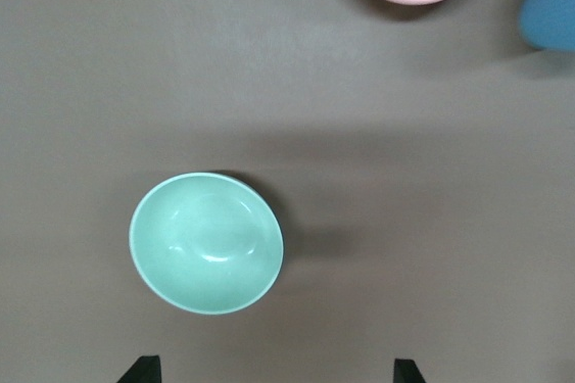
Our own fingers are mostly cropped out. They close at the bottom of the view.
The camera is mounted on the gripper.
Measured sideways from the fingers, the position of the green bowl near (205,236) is 87mm left.
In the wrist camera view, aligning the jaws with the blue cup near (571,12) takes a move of 188mm right and 187mm up.
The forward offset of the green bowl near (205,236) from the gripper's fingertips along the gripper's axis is 230mm.
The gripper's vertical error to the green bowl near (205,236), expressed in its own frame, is 20mm up.
